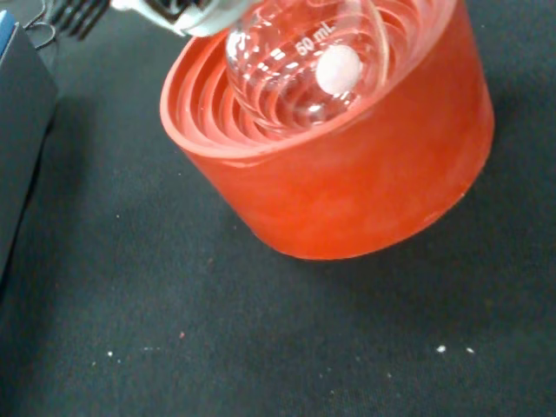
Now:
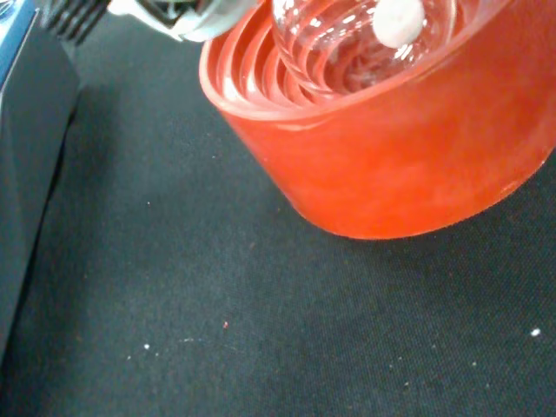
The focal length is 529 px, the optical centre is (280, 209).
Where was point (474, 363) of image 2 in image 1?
[390, 375]
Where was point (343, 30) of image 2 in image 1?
[287, 75]
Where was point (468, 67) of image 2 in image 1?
[385, 119]
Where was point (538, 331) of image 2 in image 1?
[443, 348]
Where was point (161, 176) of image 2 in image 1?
[130, 191]
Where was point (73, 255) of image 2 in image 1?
[46, 265]
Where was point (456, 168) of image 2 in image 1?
[381, 202]
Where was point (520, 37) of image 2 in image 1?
[433, 93]
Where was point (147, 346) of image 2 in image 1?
[110, 353]
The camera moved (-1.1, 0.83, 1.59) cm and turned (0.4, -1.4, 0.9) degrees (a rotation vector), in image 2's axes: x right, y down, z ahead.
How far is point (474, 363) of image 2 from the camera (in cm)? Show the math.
Same point in image 1: (390, 375)
Lens distortion: small
Corrected for the turn = (390, 375) rotated by (-0.4, 1.4, -0.9) degrees = (406, 378)
Shift in x = 406 - 474 = -68 px
Pixels from centre = 406 - 280 = 126 px
Depth = (focal length * move right - pixels from centre * move ahead) / shift = (529 * (-1.1) - 126 * 1.59) / (-68) = (-581.9 - 200.34) / (-68) = -782.24 / (-68) = 11.5 cm
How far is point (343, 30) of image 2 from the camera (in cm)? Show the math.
Same point in image 1: (287, 75)
Lens distortion: small
Corrected for the turn = (287, 75) rotated by (-0.4, 1.4, -0.9) degrees = (298, 79)
Shift in y = 79 - 30 = 49 px
Pixels from centre = 79 - 209 = -130 px
Depth = (focal length * move down - pixels from centre * move ahead) / shift = (529 * 0.83 - (-130) * 1.59) / 49 = (439.07 - (-206.7)) / 49 = 645.77 / 49 = 13.2 cm
